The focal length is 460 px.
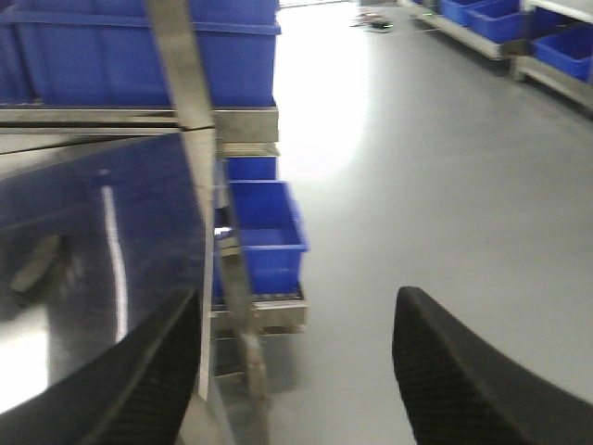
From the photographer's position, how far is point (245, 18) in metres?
0.83

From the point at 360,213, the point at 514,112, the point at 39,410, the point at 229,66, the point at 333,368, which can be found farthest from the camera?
the point at 514,112

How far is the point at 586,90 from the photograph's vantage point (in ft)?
8.10

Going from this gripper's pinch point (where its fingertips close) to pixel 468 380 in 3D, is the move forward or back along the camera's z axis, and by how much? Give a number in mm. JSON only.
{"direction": "back", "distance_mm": 42}

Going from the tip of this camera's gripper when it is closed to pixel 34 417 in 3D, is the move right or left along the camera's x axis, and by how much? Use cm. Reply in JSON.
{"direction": "left", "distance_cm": 3.6}

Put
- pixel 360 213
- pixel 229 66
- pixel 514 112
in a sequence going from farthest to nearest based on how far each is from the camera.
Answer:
pixel 514 112 > pixel 360 213 > pixel 229 66

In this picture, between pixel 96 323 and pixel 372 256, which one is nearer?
pixel 96 323

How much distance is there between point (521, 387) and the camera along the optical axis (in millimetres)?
75

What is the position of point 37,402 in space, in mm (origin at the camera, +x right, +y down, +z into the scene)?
(-38, 29, 69)

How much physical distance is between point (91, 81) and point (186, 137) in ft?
0.73

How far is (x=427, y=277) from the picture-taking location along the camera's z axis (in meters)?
1.60

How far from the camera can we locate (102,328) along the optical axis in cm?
45.0

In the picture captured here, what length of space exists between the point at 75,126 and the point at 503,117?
7.676 feet

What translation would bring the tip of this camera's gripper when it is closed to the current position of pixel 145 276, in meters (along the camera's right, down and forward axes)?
(-0.165, 0.046, 0.388)

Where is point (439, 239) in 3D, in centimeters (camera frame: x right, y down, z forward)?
(55.0, 12.1, 175.9)

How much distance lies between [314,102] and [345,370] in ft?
6.40

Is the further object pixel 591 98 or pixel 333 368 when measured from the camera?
pixel 591 98

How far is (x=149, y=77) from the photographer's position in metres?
0.86

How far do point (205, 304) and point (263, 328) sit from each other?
0.80 metres

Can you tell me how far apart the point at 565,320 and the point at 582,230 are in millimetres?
493

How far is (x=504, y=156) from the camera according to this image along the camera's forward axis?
7.315 feet

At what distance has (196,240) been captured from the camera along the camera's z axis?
556mm

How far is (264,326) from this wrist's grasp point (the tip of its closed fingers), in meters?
1.14

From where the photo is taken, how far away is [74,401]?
6.9 cm

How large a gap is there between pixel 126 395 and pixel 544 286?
1701 millimetres

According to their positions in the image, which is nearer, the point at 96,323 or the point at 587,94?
the point at 96,323

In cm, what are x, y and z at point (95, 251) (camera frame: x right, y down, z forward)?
(-23.9, 5.2, 55.3)
